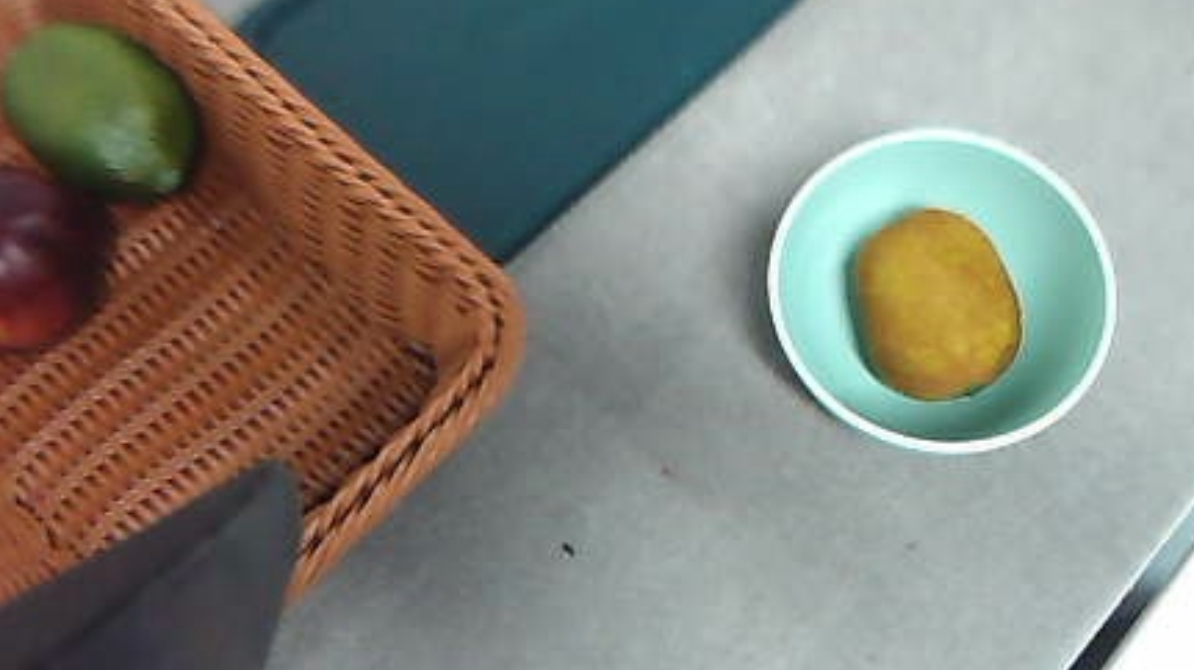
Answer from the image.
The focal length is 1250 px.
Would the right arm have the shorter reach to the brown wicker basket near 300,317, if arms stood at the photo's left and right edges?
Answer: No.
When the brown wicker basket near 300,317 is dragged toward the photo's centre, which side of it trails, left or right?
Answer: Left.
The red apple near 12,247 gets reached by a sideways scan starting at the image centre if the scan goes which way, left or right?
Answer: Left.
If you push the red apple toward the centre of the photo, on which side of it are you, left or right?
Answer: Left.
